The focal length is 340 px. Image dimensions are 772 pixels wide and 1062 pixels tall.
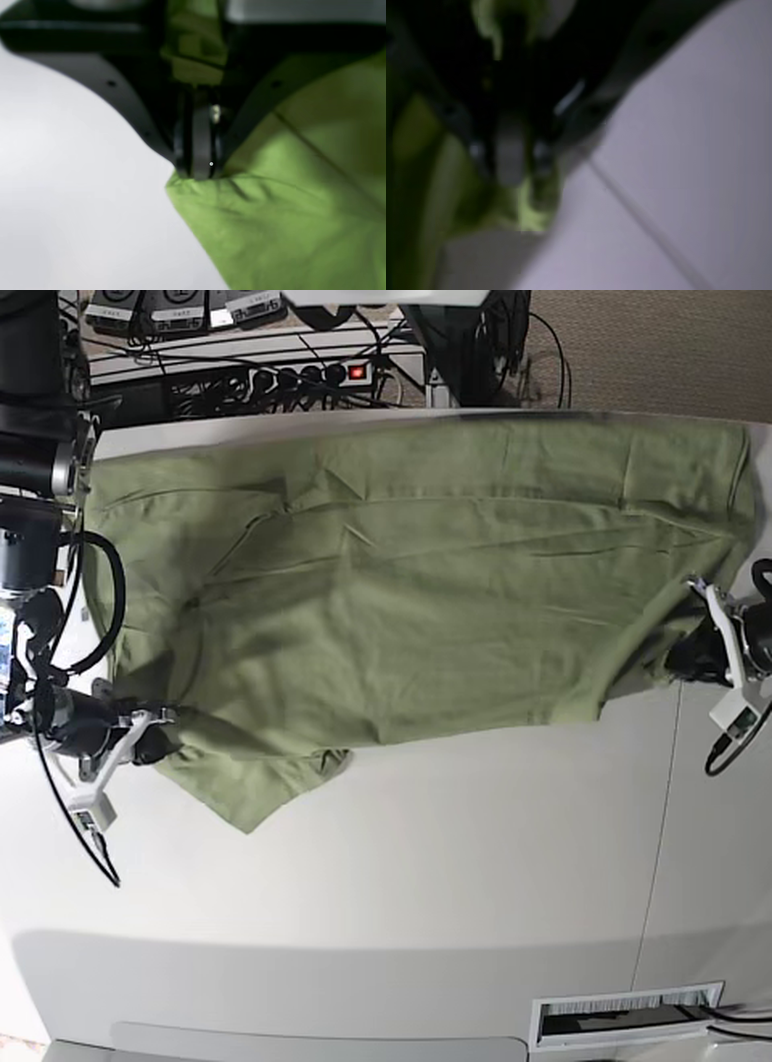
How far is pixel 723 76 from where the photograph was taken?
141mm

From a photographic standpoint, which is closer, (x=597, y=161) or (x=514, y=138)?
(x=514, y=138)

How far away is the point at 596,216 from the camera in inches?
5.62

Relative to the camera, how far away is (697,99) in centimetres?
14.1

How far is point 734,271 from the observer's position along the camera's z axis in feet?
0.485

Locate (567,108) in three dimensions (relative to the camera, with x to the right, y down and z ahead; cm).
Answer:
(-0.3, -0.9, 8.2)

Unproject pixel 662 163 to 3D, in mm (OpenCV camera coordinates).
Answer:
(32, 7, 143)

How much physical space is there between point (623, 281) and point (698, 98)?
77 mm

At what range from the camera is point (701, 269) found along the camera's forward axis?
0.147 meters

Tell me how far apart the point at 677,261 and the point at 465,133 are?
3.94 inches

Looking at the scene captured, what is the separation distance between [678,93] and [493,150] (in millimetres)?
79

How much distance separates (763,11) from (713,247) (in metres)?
0.089

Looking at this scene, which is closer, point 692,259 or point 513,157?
point 513,157

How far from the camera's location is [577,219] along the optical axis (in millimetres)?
142

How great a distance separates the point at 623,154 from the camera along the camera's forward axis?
5.57 inches

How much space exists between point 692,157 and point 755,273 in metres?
0.047

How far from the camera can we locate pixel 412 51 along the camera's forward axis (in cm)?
6.1

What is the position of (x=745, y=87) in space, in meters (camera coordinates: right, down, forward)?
(0.060, -0.022, 0.142)

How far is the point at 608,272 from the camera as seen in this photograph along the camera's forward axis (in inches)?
5.70
